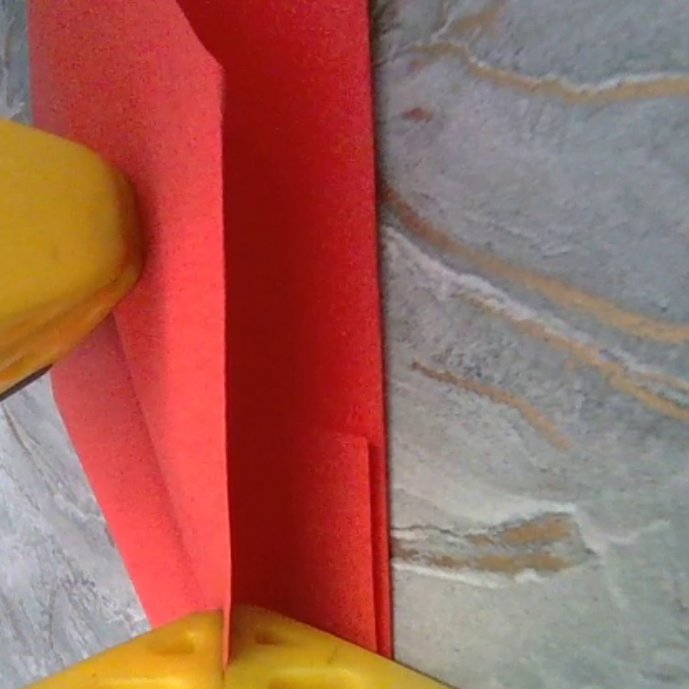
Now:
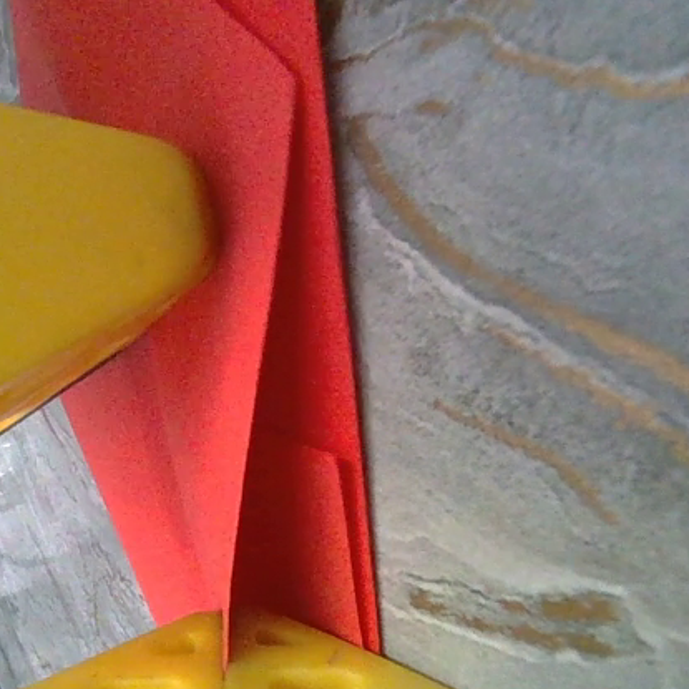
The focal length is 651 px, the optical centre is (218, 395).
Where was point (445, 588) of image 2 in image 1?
[418, 533]
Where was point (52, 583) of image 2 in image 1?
[1, 601]
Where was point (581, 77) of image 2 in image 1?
[540, 87]
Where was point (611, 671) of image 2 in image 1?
[563, 582]
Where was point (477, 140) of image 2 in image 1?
[455, 139]
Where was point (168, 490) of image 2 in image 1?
[145, 480]
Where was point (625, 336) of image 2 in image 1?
[574, 289]
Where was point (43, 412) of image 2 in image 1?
[6, 419]
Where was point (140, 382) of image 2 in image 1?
[123, 376]
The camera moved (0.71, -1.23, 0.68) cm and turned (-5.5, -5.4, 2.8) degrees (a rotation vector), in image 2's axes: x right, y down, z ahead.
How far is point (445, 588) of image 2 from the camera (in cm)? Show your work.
In image 1: (418, 533)
Lens distortion: small
Without the rotation = (418, 533) rotated by (5.5, 5.4, -2.8) degrees = (489, 461)
Disparity in y = 461 − 588 = -127 px
Pixels from centre = 461 − 395 = 66 px
Depth = (focal length × move down − pixels from centre × move ahead) / disparity = (651 × (-1.23) − 66 × 0.68) / (-127) = (-800.73 − 44.88) / (-127) = -845.61 / (-127) = 6.7 cm
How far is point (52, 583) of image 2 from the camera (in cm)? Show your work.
In image 1: (1, 601)
Lens distortion: small
Without the rotation = (1, 601) rotated by (5.5, 5.4, -2.8) degrees = (80, 538)
Disparity in y = 538 − 583 = -45 px
Pixels from centre = 538 − 395 = 143 px
Depth = (focal length × move down − pixels from centre × move ahead) / disparity = (651 × (-1.23) − 143 × 0.68) / (-45) = (-800.73 − 97.24) / (-45) = -897.97 / (-45) = 20.0 cm
